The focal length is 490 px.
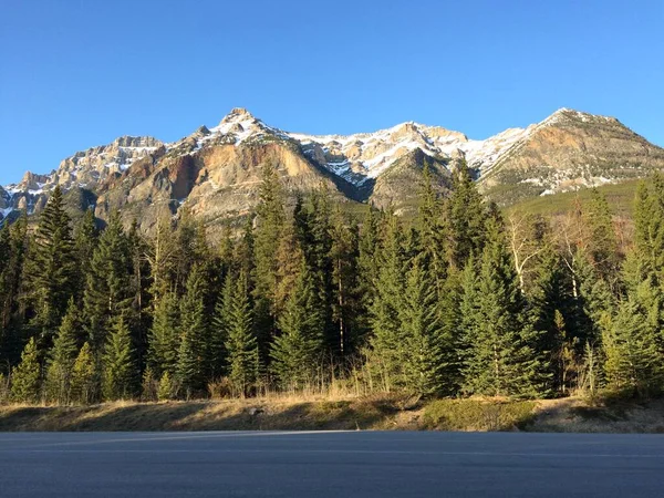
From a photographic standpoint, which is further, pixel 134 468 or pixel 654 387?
pixel 654 387

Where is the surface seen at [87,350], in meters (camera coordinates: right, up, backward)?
(-17.99, -7.47, -35.97)

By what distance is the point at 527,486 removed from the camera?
5125 mm

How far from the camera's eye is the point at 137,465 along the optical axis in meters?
6.57

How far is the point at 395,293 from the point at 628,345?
1439cm

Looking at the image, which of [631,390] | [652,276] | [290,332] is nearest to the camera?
[631,390]

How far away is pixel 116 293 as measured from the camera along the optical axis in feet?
145

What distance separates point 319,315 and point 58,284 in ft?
87.1

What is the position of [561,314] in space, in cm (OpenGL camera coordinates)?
(1386, -398, -2945)

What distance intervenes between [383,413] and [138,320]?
1219 inches

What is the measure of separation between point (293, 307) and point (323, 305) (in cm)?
525

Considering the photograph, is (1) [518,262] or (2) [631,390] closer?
(2) [631,390]

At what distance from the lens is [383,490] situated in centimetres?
492

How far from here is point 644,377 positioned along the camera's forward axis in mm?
22766

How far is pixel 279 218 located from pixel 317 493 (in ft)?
149

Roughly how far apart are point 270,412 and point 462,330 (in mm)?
12753

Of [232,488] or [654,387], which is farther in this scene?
[654,387]

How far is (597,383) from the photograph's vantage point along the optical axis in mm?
24578

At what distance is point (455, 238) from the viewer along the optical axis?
4600 centimetres

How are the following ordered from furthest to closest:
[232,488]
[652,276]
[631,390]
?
[652,276], [631,390], [232,488]

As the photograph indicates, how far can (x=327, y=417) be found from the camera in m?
19.3

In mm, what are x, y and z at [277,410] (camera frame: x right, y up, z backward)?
(-2226, -6544, -19828)

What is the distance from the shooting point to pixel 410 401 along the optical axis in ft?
71.7
